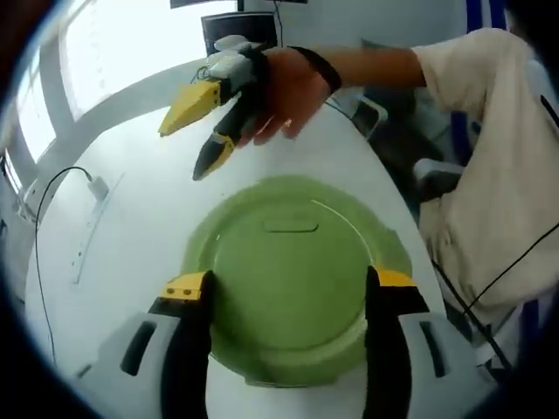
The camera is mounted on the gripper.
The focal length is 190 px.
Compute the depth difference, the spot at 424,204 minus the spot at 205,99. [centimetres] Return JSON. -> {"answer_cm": 29.4}
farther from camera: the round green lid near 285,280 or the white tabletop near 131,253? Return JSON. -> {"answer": "white tabletop"}
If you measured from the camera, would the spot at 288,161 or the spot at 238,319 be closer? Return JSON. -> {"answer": "spot at 238,319"}
